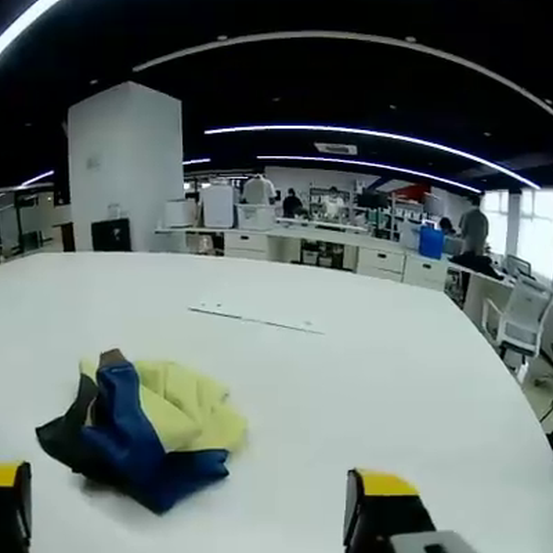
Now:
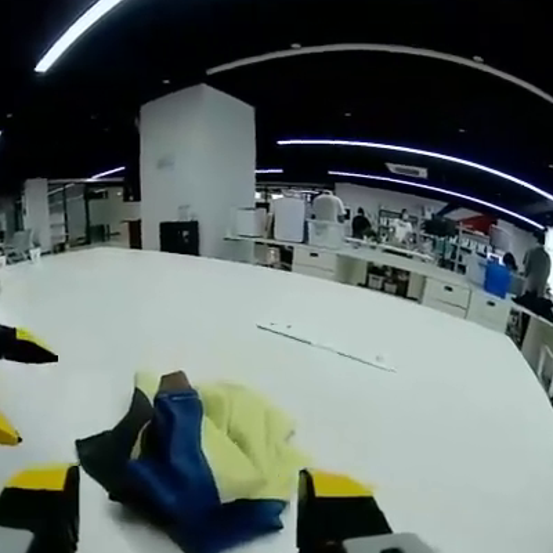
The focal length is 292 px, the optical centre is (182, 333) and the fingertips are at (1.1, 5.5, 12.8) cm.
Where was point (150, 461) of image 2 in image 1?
[98, 426]
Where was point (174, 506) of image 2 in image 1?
[125, 461]
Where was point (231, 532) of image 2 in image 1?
[182, 482]
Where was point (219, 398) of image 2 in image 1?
[154, 371]
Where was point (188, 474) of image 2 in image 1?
[132, 431]
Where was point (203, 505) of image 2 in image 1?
[151, 456]
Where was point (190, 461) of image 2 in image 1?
[132, 420]
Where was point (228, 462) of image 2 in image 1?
[168, 419]
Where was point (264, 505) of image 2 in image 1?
[208, 455]
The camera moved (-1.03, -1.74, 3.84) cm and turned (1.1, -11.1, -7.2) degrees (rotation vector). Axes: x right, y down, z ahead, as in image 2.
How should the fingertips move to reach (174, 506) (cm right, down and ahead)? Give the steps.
Match in image 1: (125, 461)
Lens distortion: too large to triangulate
Depth ≈ 17.0 cm
Right of the camera ≈ -0.5 cm
Down from the camera ≈ 11.6 cm
From the fingertips = (right, down, depth) − fingertips = (-0.5, 11.6, 17.0) − (1.1, 5.5, 12.8) = (-1.6, 6.1, 4.2) cm
Between the fingers? no
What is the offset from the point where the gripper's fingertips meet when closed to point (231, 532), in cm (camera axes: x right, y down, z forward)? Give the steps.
Match in image 1: (182, 482)
Lens distortion: too large to triangulate
Depth ≈ 17.8 cm
Right of the camera ≈ 3.6 cm
Down from the camera ≈ 14.9 cm
From the fingertips = (right, down, depth) − fingertips = (3.6, 14.9, 17.8) − (1.1, 5.5, 12.8) = (2.5, 9.4, 5.0) cm
Between the fingers? no
